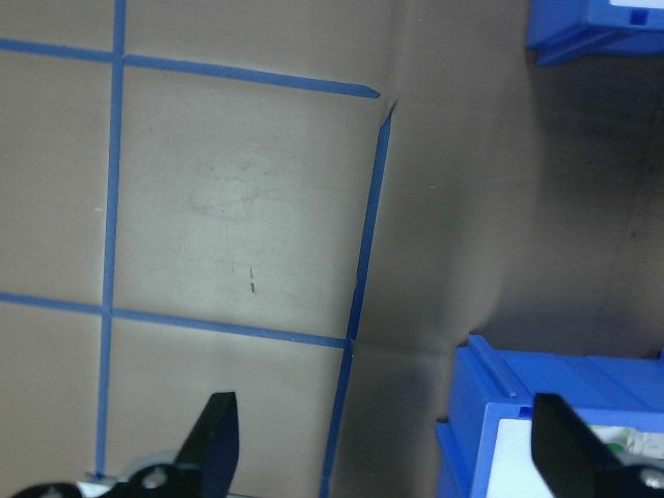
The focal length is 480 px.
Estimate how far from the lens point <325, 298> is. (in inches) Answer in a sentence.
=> From where the picture was taken, point <325, 298> is about 18.2 inches away.
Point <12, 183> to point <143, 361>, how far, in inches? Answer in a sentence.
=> Between point <12, 183> and point <143, 361>, the distance is 8.1 inches.
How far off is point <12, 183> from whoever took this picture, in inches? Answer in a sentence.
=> Point <12, 183> appears at a camera distance of 17.5 inches.
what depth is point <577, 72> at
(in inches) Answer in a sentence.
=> Relative to the camera, point <577, 72> sits at a depth of 16.3 inches.
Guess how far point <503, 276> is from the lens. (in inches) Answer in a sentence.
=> In camera coordinates, point <503, 276> has a depth of 17.9 inches.
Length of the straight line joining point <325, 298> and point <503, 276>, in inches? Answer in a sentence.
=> The vector from point <325, 298> to point <503, 276> has a length of 6.7 inches.
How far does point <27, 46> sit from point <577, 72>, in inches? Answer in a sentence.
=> As the crow flies, point <577, 72> to point <27, 46> is 18.9 inches.
